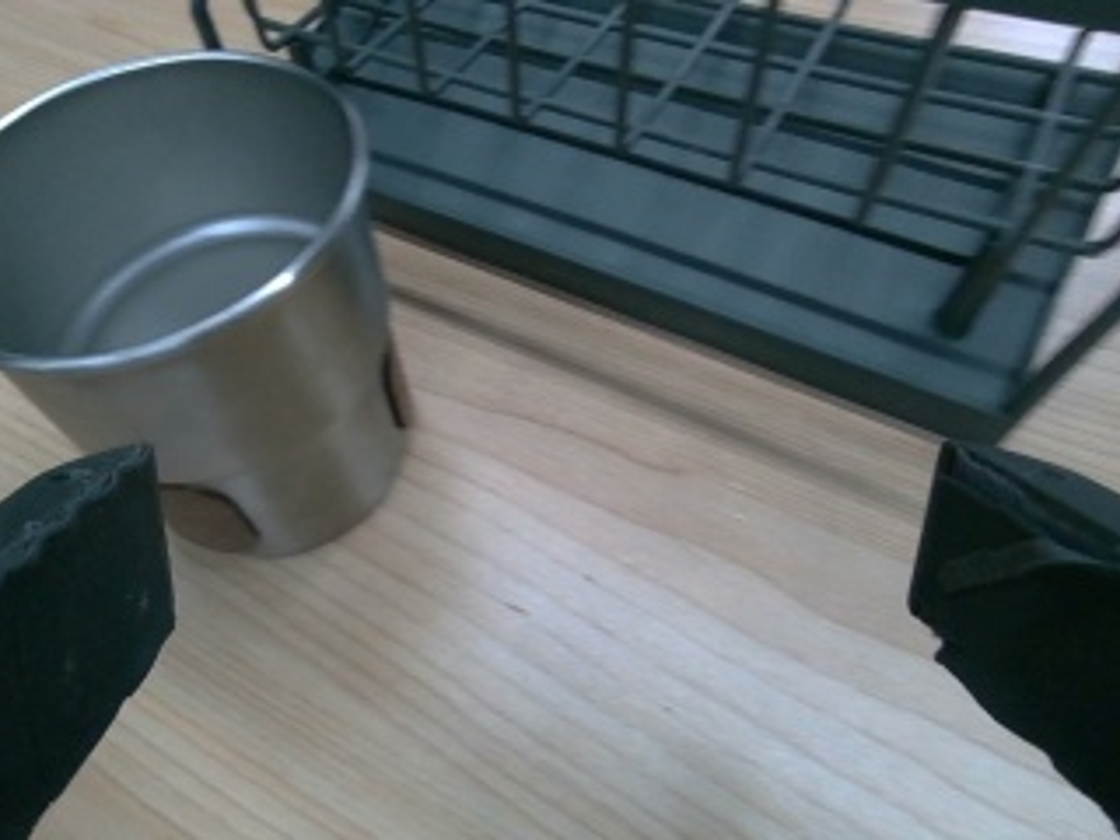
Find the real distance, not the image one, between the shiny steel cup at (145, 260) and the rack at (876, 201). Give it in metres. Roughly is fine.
0.17m.
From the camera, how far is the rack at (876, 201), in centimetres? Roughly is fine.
17cm.
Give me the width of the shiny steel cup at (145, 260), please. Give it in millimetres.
96mm.
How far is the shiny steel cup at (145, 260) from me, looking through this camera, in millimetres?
168mm.
